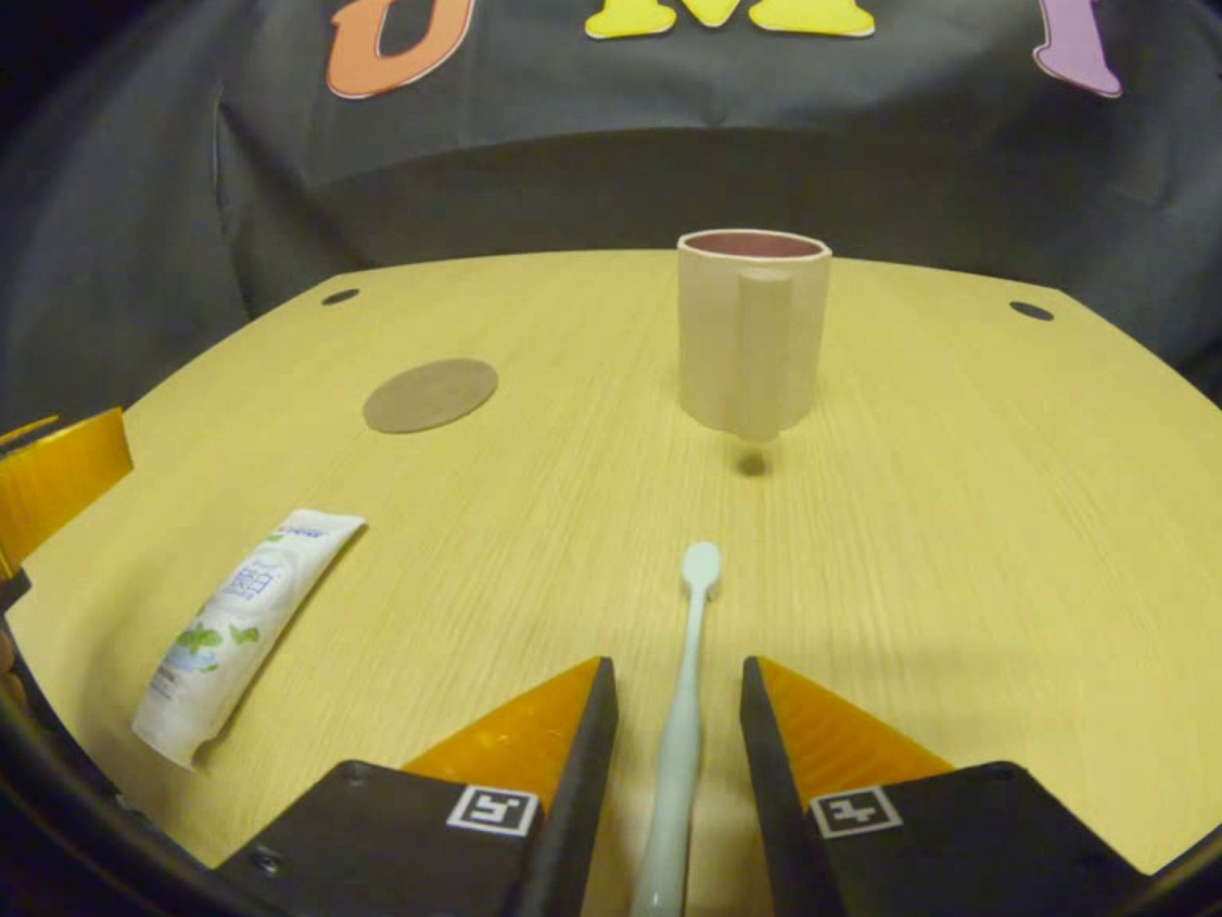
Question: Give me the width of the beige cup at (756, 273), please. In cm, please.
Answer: Just about 7 cm.

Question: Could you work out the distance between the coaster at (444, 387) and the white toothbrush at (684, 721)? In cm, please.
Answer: The distance is about 28 cm.

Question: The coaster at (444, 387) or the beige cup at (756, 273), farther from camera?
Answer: The coaster is more distant.

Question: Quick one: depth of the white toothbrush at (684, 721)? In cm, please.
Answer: 13 cm or so.

